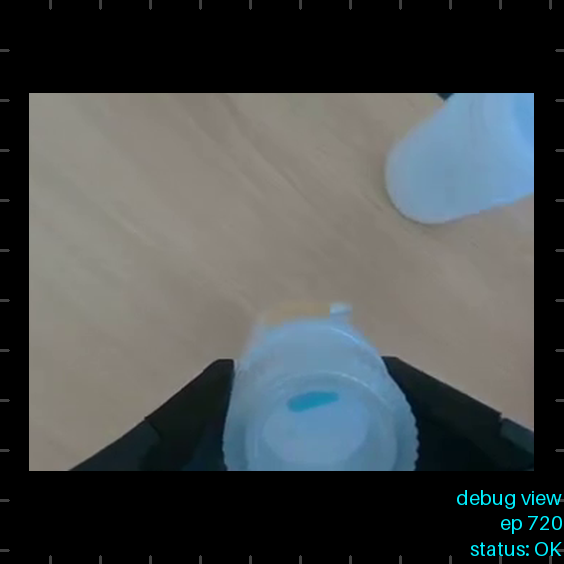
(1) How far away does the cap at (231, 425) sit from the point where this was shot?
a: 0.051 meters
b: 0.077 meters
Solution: b: 0.077 meters
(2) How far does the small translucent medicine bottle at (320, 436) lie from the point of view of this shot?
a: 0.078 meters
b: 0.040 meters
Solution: a: 0.078 meters
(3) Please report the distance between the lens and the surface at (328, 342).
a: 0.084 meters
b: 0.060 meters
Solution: a: 0.084 meters
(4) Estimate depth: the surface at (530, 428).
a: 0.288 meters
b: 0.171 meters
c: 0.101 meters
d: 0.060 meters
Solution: b: 0.171 meters
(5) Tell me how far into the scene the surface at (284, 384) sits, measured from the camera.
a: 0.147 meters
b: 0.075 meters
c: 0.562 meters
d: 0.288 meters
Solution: b: 0.075 meters
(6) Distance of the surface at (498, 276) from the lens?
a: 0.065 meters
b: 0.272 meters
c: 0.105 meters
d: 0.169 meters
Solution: d: 0.169 meters
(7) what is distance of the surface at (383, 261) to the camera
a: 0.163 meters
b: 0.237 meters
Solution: a: 0.163 meters
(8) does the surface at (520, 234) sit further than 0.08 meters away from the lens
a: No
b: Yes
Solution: b: Yes
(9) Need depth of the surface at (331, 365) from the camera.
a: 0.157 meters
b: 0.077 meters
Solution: b: 0.077 meters
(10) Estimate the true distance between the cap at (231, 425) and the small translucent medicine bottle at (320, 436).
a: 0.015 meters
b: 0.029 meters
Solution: a: 0.015 meters
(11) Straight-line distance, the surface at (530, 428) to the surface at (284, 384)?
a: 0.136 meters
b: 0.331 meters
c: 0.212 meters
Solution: a: 0.136 meters
